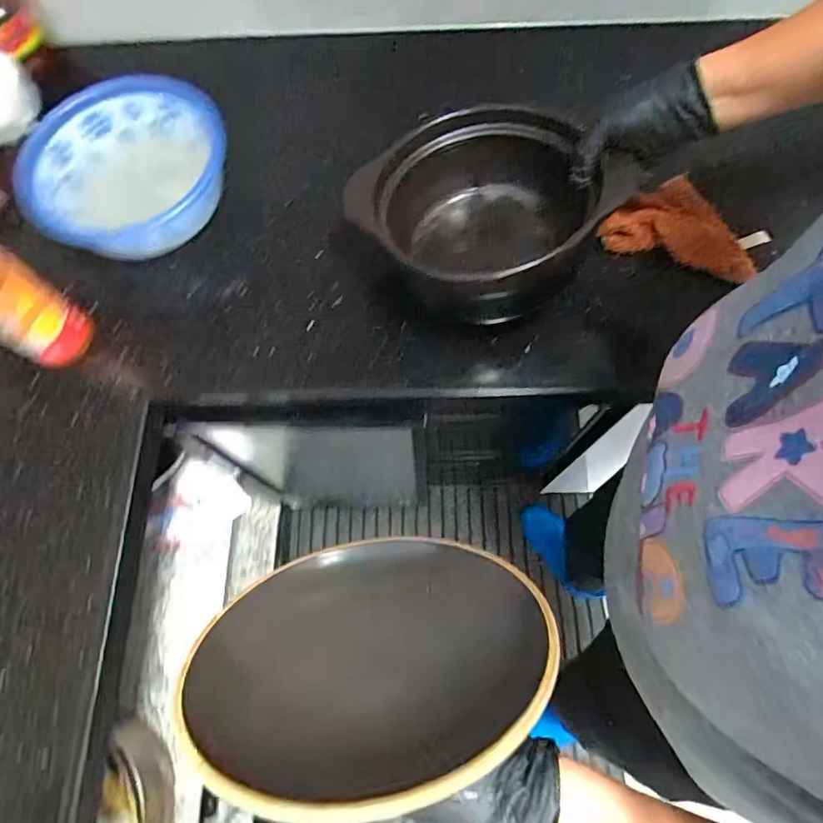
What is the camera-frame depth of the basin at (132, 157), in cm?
67.3
